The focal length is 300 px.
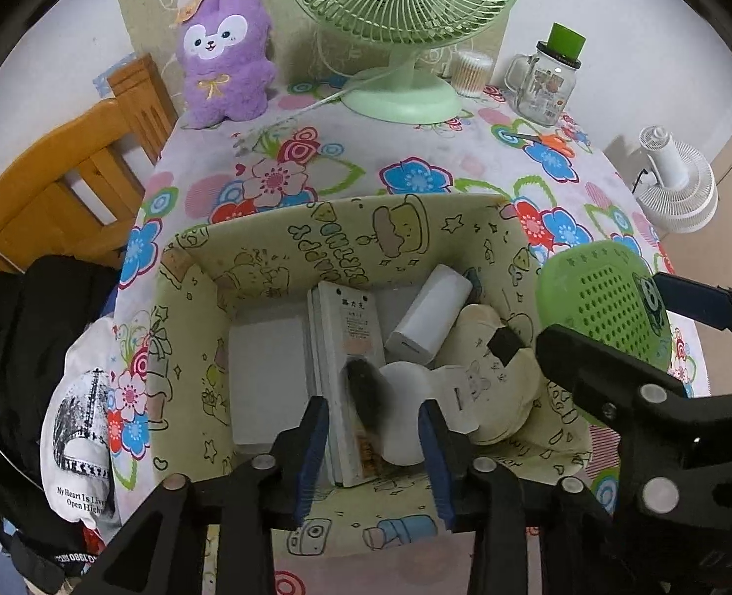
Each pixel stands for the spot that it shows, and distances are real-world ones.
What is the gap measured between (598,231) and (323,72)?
46.8cm

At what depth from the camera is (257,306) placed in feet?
0.67

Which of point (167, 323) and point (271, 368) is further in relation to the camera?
point (271, 368)

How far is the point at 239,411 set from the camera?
0.529 feet

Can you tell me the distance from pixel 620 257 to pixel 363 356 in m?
0.15

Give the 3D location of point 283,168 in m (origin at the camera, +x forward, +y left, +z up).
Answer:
(0.299, 0.089, 0.141)

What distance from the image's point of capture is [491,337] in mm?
155

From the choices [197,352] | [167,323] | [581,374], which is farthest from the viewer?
[197,352]

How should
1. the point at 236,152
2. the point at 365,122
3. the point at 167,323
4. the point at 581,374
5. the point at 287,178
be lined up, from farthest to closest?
the point at 365,122
the point at 236,152
the point at 287,178
the point at 167,323
the point at 581,374

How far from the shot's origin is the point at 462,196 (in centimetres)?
15.6

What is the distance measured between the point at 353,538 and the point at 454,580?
0.483 ft

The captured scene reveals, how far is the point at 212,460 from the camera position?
128 millimetres

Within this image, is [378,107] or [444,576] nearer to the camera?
[444,576]

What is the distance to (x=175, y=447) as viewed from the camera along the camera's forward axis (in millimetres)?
105

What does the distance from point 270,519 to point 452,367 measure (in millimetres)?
128

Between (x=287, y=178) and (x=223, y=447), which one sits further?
(x=287, y=178)

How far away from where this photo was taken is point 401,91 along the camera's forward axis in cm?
34.7

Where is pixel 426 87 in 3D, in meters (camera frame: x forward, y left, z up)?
(0.358, -0.085, 0.308)

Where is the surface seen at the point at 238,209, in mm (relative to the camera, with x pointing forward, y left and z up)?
(275, 127, 90)

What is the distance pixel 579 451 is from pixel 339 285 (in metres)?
0.17

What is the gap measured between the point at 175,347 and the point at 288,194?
0.20m

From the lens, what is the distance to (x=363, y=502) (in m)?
0.11

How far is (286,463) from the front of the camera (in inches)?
2.92
